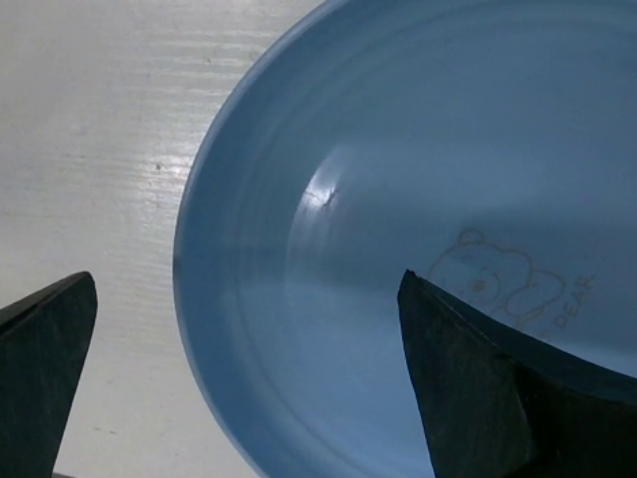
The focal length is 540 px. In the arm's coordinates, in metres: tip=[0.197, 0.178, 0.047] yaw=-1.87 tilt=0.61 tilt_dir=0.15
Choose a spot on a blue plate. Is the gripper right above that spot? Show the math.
Blue plate: at (467, 122)
Where the gripper would land: (278, 245)
Error right in the picture ≈ 0.056 m
Error up in the picture ≈ 0.042 m
Picture right, in the arm's axes = (cos(yaw), sin(yaw)) = (cos(-1.87), sin(-1.87)) = (-0.295, -0.956)
Picture up, in the arm's axes = (-sin(yaw), cos(yaw)) = (0.956, -0.295)
Move = error right × picture right + error up × picture up = 0.056 × (-0.295, -0.956) + 0.042 × (0.956, -0.295) = (0.024, -0.066) m
New position = tip + move = (0.197, 0.178) + (0.024, -0.066) = (0.221, 0.112) m
Length of the move = √(0.024² + (-0.066)²) = 0.070 m
Lined up (within 0.02 m)? 0.070 ≥ 0.02, so no
